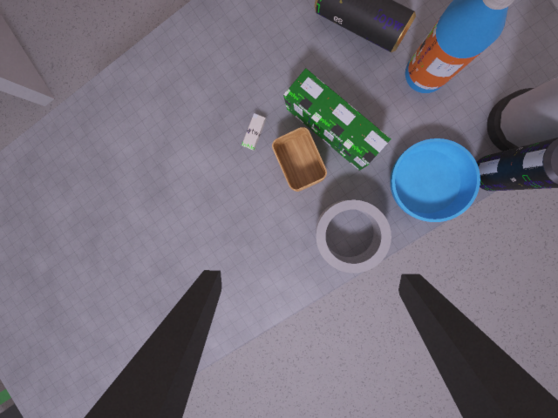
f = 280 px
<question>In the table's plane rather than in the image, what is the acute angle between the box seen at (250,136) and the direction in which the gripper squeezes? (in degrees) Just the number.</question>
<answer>69</answer>
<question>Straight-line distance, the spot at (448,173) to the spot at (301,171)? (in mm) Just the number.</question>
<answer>218</answer>
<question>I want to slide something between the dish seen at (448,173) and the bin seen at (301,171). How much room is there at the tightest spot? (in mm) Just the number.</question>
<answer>93</answer>
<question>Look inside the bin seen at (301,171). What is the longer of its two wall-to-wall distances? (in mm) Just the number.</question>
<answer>77</answer>
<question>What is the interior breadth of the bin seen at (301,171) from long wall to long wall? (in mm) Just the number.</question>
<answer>54</answer>
